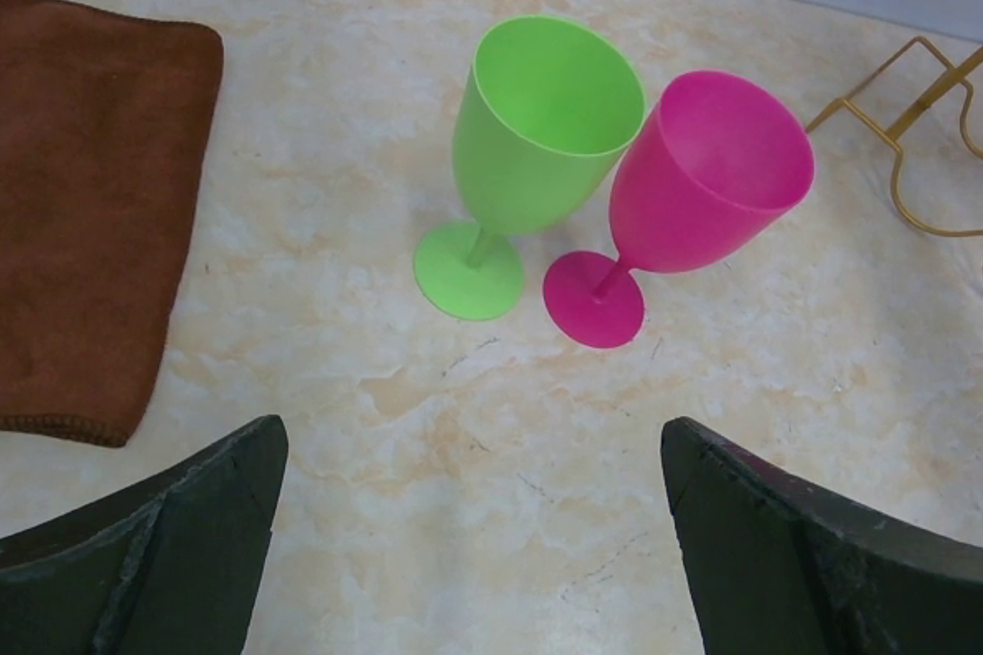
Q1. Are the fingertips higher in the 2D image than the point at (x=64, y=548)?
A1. Yes

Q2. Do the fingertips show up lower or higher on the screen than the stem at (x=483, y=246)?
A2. Lower

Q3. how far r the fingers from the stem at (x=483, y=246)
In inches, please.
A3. Around 10.5 inches

